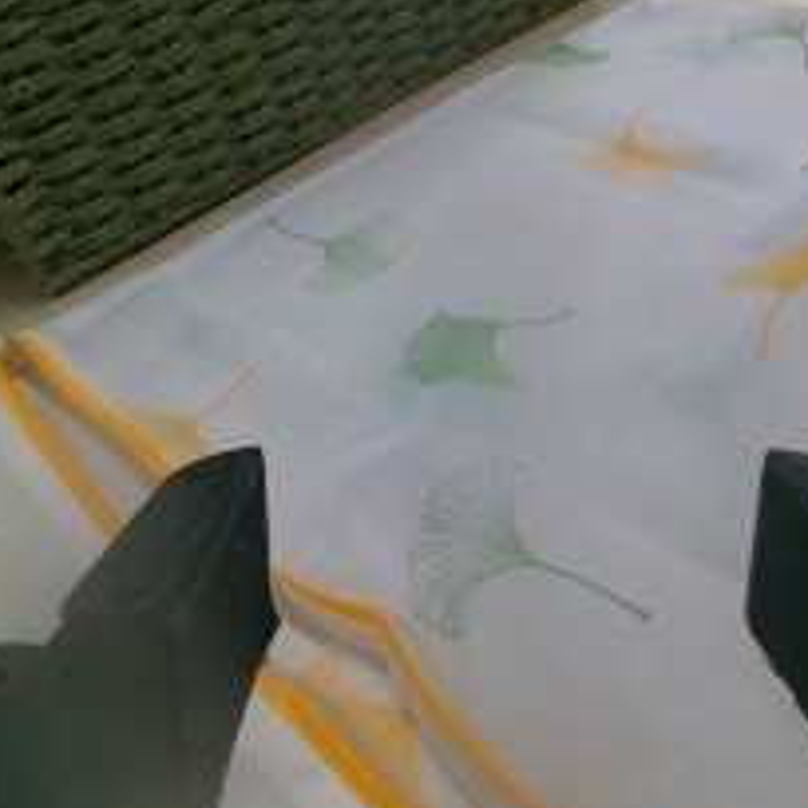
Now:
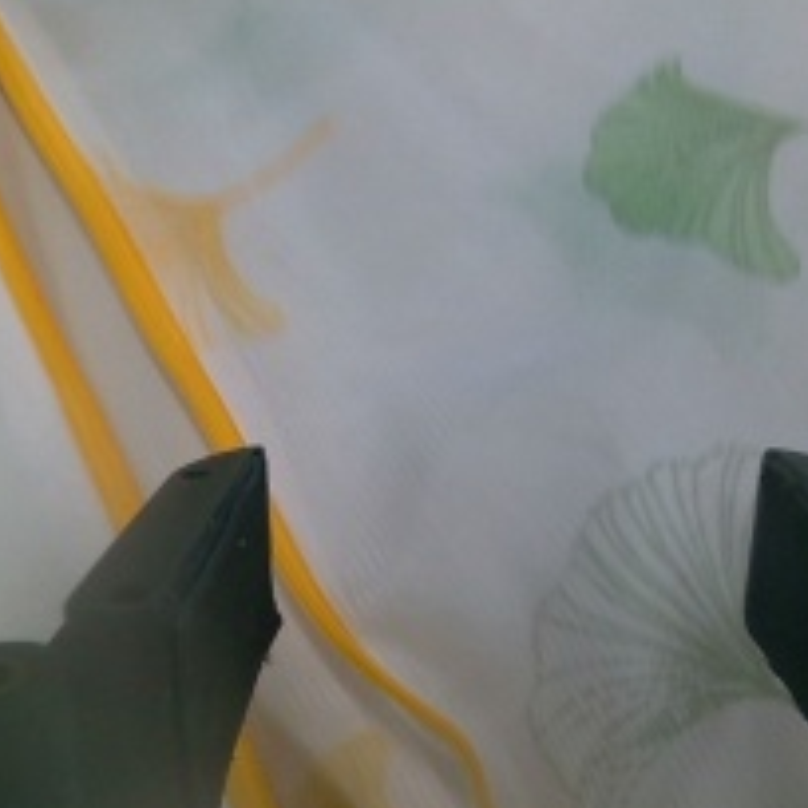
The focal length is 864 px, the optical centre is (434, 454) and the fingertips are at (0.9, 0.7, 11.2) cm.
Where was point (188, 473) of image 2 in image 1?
[183, 475]
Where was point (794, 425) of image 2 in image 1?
[532, 452]
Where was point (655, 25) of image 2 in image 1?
[428, 298]
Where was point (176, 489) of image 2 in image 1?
[171, 491]
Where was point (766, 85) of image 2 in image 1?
[498, 305]
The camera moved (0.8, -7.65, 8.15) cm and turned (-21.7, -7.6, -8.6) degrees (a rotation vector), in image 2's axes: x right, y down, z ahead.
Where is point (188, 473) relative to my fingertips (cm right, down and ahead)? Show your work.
Match in image 1: (183, 475)
Lens distortion: small
Without the rotation = (183, 475) rotated by (21.7, 7.6, 8.6) degrees = (316, 108)
Parallax in y = 108 - 473 = -365 px
Pixels from centre = 108 - 454 = -346 px
Depth = (focal length · move down - pixels from centre · move ahead) / parallax = (864 · (-7.65) - (-346) · 8.15) / (-365) = (-6609.6 - (-2819.9)) / (-365) = -3789.7 / (-365) = 10.4 cm
Right of the camera = (x - centre x) · depth / focal length = (188 - 434) · 10.4 / 864 = -3.0 cm
Down from the camera = (y - centre y) · depth / focal length = (473 - 454) · 10.4 / 864 = 0.2 cm
Offset = (right, down, depth) - fingertips = (-3.0, 0.2, 10.4) - (0.9, 0.7, 11.2) = (-3.9, -0.5, -0.8) cm
Would the fingertips close on that exact spot? maybe
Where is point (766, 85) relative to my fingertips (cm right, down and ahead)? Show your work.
Match in image 1: (498, 305)
Lens distortion: small
Without the rotation = (498, 305) rotated by (21.7, 7.6, 8.6) degrees = (689, -59)
Parallax in y = -59 - 85 = -144 px
Pixels from centre = -59 - 454 = -513 px
Depth = (focal length · move down - pixels from centre · move ahead) / parallax = (864 · (-7.65) - (-513) · 8.15) / (-144) = (-6609.6 - (-4180.95)) / (-144) = -2428.65 / (-144) = 16.9 cm
Right of the camera = (x - centre x) · depth / focal length = (766 - 434) · 16.9 / 864 = 6.5 cm
Down from the camera = (y - centre y) · depth / focal length = (85 - 454) · 16.9 / 864 = -7.2 cm
Offset = (right, down, depth) - fingertips = (6.5, -7.2, 16.9) - (0.9, 0.7, 11.2) = (5.6, -7.9, 5.7) cm
Would the fingertips close on that exact spot? no
